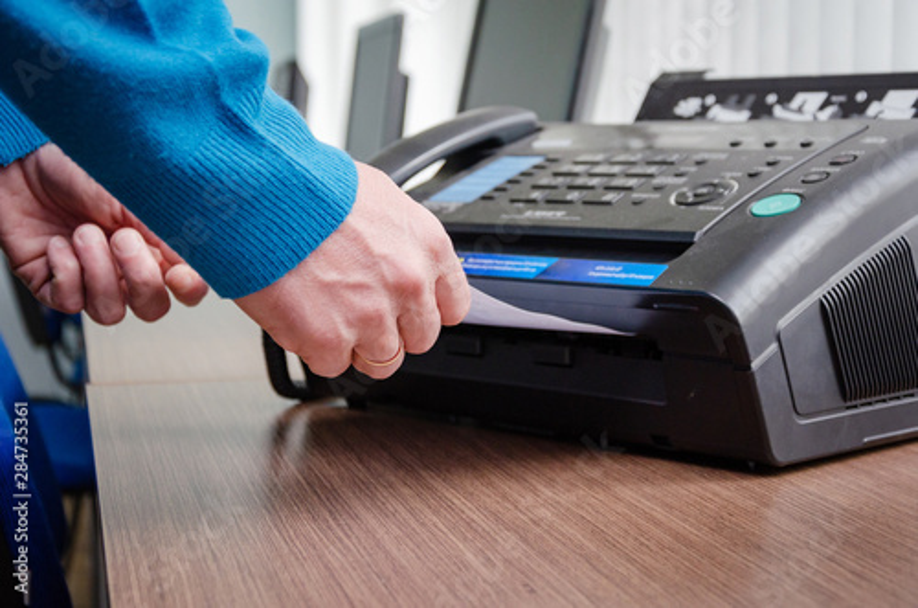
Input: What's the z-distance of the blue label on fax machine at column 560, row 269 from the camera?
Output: about 732 mm
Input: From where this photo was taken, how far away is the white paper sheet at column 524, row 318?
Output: about 708 mm
